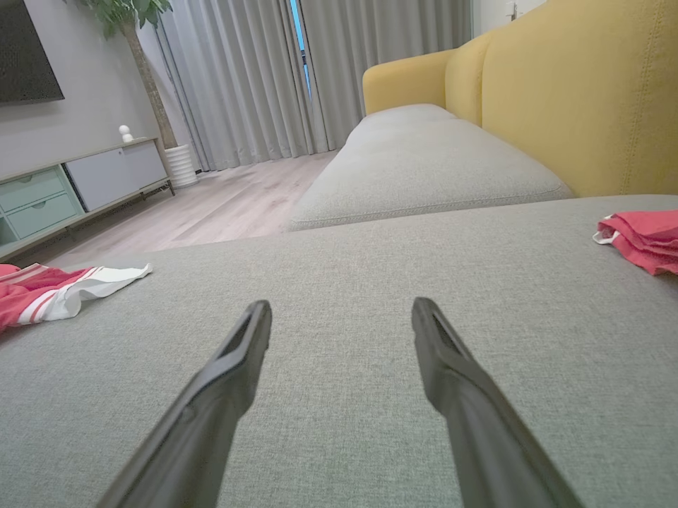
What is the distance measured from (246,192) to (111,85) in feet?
5.17

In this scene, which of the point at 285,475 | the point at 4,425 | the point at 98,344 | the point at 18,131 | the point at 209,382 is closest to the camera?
the point at 209,382

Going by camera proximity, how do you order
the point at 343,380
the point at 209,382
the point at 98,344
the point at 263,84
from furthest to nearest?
the point at 263,84, the point at 98,344, the point at 343,380, the point at 209,382

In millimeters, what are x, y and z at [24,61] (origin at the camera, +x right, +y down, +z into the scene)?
(-1987, -1225, 2181)

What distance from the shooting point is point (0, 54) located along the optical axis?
203.8 centimetres

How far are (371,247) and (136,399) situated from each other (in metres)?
0.26

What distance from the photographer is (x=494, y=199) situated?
0.62 m

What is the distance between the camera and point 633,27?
49.7 cm

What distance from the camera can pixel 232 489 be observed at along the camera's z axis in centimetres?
17.3

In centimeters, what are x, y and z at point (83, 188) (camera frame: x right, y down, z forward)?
(-162.0, -41.5, 220.1)

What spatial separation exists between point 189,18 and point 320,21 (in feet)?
4.24

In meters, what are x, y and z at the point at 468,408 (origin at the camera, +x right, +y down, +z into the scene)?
(0.027, 0.032, 0.069)

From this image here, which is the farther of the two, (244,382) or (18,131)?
(18,131)

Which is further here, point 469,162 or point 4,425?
point 469,162

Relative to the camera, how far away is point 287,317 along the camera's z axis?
0.29m

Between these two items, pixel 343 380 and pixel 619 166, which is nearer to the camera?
pixel 343 380

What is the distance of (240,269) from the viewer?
1.296 ft

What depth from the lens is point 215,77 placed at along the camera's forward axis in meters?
3.68

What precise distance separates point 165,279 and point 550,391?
0.40 meters

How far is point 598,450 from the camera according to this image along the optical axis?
0.521 ft

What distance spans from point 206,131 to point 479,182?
12.735ft

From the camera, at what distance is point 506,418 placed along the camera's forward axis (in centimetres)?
6.4

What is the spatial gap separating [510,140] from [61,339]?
117.8 centimetres
